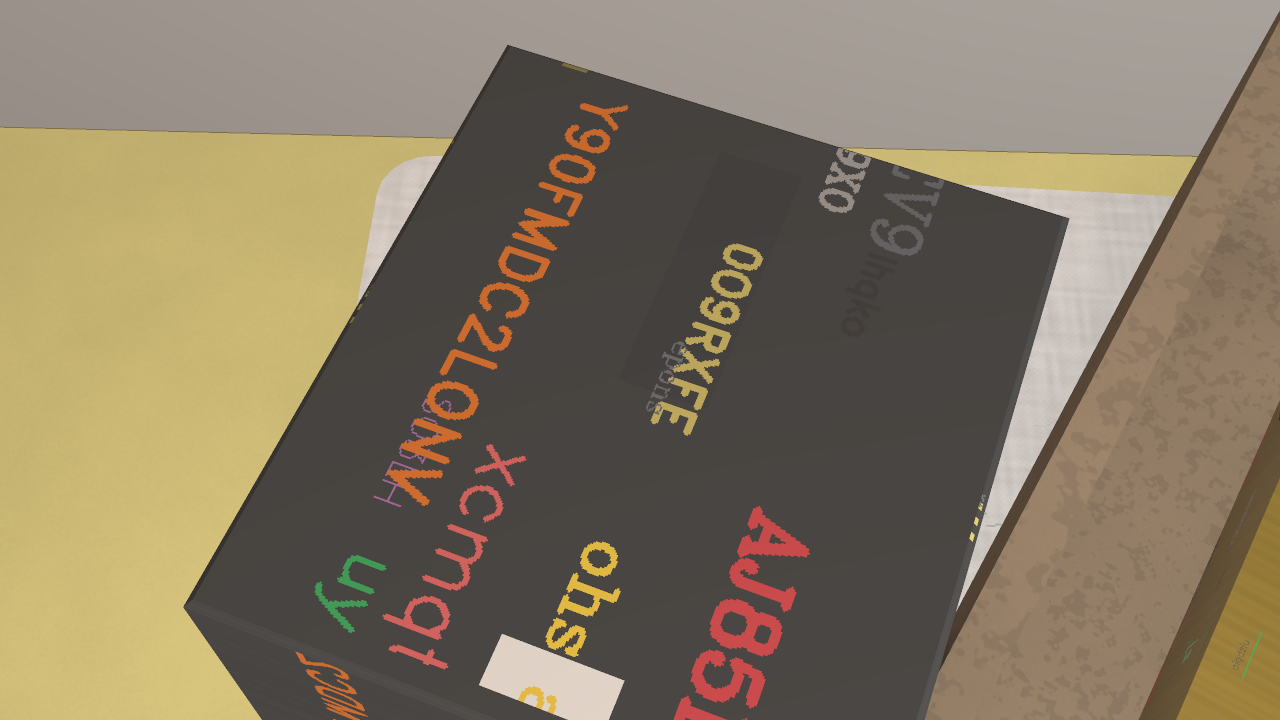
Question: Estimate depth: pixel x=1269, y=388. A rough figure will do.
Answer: 391 millimetres.

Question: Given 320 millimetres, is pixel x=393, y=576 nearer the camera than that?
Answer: Yes.

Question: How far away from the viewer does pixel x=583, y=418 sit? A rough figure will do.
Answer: 151 millimetres.

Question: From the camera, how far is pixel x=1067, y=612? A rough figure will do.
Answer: 358 millimetres.

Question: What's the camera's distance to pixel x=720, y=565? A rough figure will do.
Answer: 143 millimetres.

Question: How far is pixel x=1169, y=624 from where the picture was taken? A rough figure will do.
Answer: 357 millimetres.

